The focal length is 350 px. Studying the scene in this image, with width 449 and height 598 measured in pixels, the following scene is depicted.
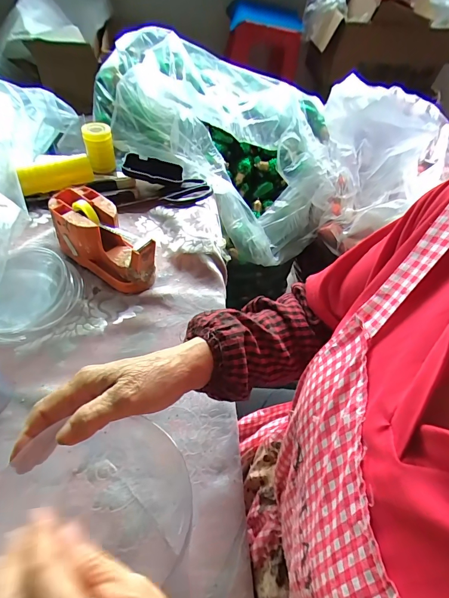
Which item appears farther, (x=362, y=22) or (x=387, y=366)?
(x=362, y=22)

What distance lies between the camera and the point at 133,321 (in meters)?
0.492

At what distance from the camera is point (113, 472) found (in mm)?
375

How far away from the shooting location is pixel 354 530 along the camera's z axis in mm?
181

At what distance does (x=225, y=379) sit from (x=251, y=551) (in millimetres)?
184

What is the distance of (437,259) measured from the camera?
216 millimetres

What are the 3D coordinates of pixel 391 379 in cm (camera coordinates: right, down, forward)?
(9.5, 4.6, 19.9)

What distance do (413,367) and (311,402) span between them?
8.3 centimetres

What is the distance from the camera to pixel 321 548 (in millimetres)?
199

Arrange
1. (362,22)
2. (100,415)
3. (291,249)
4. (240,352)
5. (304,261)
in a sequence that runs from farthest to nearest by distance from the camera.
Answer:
(362,22) → (304,261) → (291,249) → (240,352) → (100,415)

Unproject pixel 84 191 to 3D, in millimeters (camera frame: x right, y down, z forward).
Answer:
(-209, -161, 527)

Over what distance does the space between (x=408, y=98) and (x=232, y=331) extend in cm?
118.7

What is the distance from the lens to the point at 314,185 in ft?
2.854

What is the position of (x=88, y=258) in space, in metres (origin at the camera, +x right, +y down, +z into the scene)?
(-0.201, -0.060, 0.520)

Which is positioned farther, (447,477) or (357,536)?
(357,536)

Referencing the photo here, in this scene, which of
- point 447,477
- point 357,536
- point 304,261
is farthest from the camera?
point 304,261

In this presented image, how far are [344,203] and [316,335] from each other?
66.8 centimetres

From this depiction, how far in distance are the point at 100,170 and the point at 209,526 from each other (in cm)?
63.2

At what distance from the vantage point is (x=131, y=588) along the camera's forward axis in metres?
0.181

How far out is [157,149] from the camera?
2.291ft

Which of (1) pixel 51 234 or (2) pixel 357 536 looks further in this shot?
(1) pixel 51 234

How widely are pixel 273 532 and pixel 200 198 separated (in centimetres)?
50.8

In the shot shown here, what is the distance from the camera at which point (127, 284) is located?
502mm
